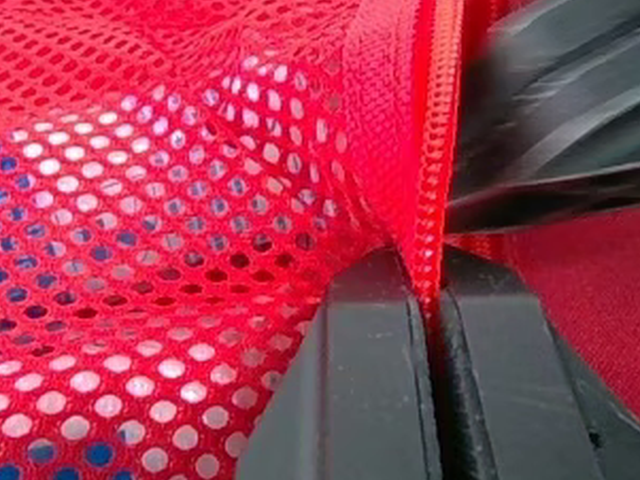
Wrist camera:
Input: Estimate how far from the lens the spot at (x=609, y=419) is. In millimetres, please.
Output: 63
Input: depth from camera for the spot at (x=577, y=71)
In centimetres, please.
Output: 10
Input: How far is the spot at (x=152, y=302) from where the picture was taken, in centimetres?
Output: 11
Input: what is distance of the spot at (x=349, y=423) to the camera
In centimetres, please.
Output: 6
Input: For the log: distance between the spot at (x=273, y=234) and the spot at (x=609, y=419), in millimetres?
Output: 61
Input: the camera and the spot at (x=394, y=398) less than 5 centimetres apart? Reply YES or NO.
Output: NO
